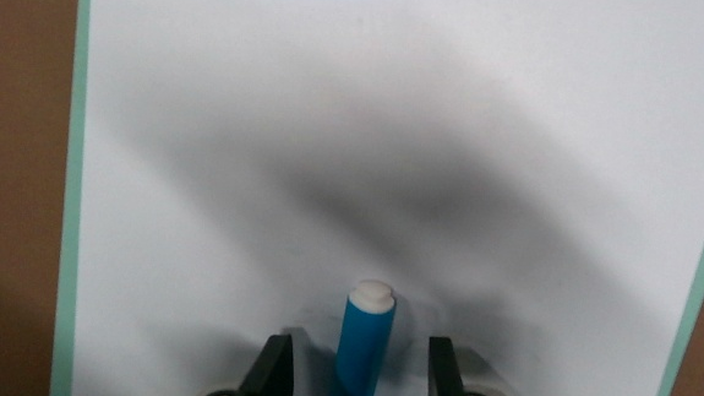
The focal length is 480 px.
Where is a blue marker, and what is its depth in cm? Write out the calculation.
Pixel: (369, 318)
Edges: (332, 379), (374, 388)
Span in the image = √((374 - 332)² + (388 - 379)²) = 43 px
Actual span ≈ 1.4 cm
Distance = focal length × actual span / span in the image = 480 × 1.4 / 43 = 15.6 cm
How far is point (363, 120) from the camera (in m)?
0.15
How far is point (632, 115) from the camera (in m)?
0.15
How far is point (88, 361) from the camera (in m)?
0.17
